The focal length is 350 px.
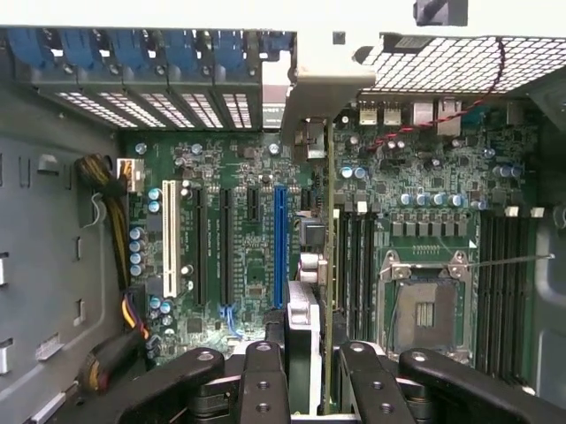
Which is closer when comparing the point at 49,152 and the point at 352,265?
the point at 49,152

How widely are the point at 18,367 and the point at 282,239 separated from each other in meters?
0.171

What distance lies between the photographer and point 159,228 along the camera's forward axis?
0.856 feet

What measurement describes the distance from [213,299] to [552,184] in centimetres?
27.6

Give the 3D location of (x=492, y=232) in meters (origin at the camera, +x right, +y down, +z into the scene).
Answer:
(0.168, 0.013, 0.276)

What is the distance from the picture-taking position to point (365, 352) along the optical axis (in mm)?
107

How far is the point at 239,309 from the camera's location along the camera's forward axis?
0.888 feet

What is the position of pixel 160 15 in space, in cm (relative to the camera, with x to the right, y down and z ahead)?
(-4.0, -6.7, 11.4)

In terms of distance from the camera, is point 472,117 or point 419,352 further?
point 472,117

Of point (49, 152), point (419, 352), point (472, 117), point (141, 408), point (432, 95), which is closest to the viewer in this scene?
point (141, 408)

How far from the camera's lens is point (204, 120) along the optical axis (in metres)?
0.231

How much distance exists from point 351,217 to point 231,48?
15.7 centimetres

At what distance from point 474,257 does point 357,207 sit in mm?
110

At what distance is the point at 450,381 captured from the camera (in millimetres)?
89

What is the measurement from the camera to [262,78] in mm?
159

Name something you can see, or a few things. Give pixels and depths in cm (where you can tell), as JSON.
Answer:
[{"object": "vent grille", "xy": [442, 62], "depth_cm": 18.2}, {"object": "gpu", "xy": [330, 265]}]

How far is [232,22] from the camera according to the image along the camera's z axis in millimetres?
115

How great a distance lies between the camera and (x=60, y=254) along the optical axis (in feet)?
0.625
